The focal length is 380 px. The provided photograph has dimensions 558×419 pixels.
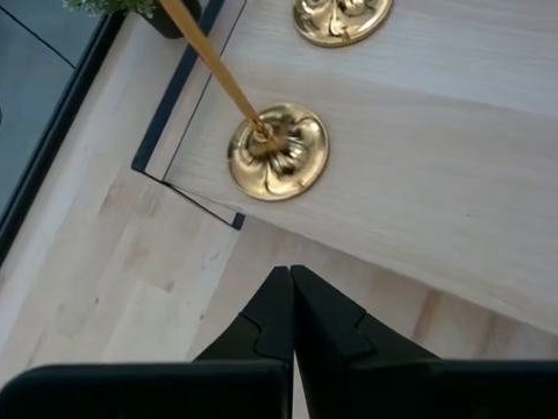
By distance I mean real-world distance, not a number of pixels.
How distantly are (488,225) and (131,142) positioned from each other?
0.406 meters

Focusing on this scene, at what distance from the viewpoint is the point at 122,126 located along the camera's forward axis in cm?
47.7

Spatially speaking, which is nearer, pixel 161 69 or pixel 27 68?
pixel 161 69

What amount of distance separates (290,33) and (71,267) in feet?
1.227

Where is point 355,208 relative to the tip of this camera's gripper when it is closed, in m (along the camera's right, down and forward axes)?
(0.043, -0.021, 0.118)

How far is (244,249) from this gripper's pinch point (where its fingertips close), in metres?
0.287

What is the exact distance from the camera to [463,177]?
0.710 feet

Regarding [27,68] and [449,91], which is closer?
[449,91]

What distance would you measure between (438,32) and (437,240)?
0.423 feet

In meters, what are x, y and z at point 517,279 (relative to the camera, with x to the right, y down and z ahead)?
(0.120, 0.036, 0.197)

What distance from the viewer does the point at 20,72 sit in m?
1.932

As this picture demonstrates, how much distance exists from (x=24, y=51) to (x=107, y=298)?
2.173 metres

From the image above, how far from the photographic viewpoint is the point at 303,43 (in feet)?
0.859

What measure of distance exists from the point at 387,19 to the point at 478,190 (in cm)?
12.4

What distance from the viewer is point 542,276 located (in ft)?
0.641

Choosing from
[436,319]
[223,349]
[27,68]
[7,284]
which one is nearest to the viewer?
[223,349]

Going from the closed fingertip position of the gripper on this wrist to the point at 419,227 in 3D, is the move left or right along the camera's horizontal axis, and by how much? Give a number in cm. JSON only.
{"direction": "right", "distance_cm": 7.6}

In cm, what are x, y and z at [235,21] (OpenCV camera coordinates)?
(-3.3, -14.0, 28.0)

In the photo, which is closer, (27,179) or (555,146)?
(555,146)

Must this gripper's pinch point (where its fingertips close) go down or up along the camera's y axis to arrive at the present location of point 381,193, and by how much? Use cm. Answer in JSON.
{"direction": "up", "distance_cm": 2.9}

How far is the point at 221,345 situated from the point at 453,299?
0.319m

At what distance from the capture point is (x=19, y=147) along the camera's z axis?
1.807 metres

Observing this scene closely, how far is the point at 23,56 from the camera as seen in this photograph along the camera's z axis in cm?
194.9

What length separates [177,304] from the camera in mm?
398

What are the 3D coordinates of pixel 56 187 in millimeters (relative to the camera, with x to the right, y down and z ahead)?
(-299, -29, 482)

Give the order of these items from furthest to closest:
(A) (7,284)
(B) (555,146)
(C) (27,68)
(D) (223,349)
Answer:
(C) (27,68), (A) (7,284), (B) (555,146), (D) (223,349)

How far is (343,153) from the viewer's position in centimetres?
23.7
